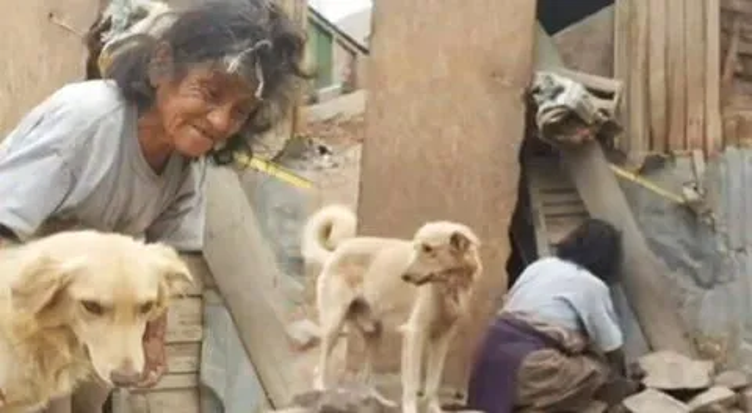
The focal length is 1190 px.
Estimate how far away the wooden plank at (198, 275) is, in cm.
332.8
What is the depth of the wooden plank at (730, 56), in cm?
460.9
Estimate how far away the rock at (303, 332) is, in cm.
353.4
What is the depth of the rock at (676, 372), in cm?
386.3
